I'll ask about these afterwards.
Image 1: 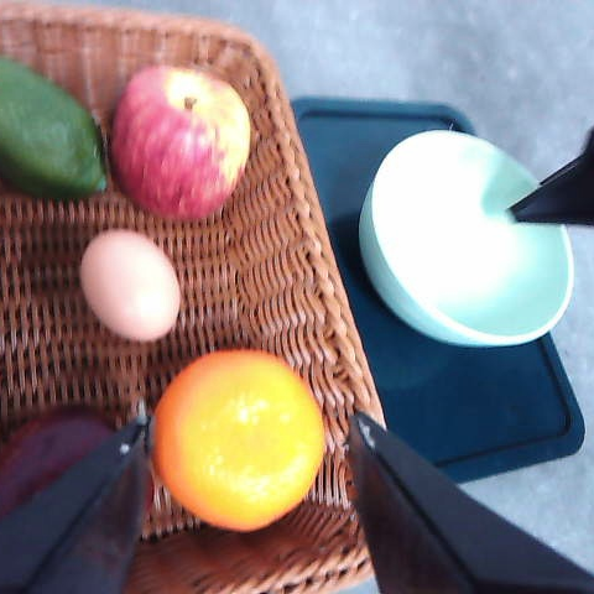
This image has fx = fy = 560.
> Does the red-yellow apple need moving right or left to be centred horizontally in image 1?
right
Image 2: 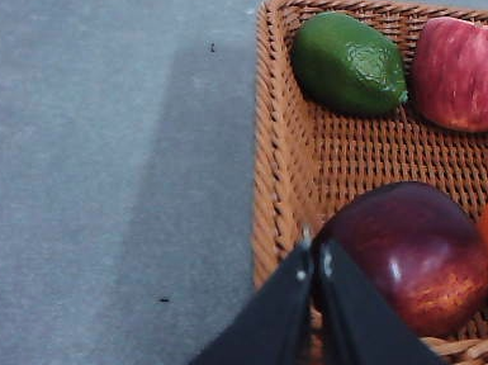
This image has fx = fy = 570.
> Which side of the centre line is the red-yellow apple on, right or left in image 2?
right
